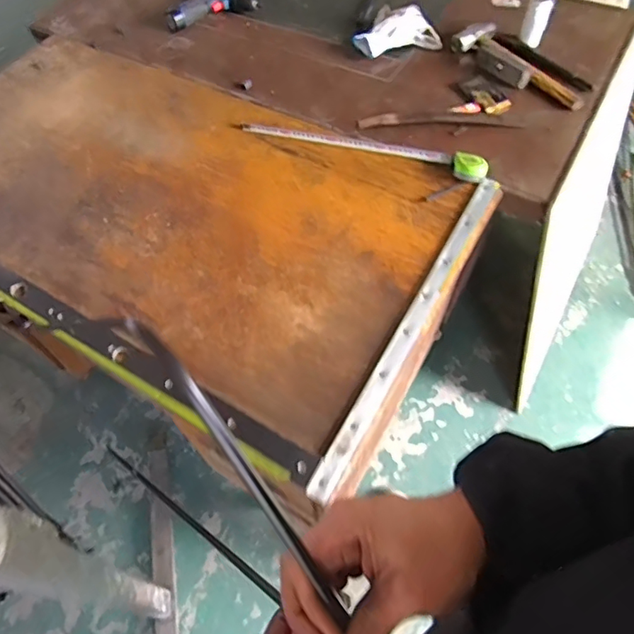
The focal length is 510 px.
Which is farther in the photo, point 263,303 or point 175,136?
point 175,136

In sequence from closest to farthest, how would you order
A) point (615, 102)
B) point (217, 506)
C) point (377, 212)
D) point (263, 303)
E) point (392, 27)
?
point (263, 303)
point (377, 212)
point (392, 27)
point (217, 506)
point (615, 102)

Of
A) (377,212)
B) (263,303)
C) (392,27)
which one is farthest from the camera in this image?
(392,27)

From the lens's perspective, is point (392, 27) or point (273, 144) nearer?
point (273, 144)

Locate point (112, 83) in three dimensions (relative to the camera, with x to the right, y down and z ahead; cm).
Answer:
(-48.7, -55.5, 116.5)

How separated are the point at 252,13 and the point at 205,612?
1.534 metres

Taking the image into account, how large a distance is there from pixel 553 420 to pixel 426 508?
129.8 cm

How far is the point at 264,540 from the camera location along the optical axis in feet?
4.482

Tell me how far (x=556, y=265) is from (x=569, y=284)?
7.5 centimetres

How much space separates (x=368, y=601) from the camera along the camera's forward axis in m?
0.351

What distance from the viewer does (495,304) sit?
1.654m

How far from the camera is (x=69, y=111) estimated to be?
3.688ft

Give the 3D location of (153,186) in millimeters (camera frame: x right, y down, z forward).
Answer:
(-327, -261, 994)

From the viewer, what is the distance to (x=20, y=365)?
1.637m

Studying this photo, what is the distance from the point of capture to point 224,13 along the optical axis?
1289mm

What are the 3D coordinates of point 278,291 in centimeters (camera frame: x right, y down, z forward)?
(-6.6, -4.4, 86.5)

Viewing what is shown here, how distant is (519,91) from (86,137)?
0.927 m

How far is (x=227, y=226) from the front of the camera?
36.98 inches

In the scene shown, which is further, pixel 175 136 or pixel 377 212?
pixel 175 136

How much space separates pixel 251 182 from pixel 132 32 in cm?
64.5

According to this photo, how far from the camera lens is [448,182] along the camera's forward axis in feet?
3.175

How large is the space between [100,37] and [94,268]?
0.750 m

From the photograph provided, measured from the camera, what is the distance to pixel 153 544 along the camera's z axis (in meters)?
1.334
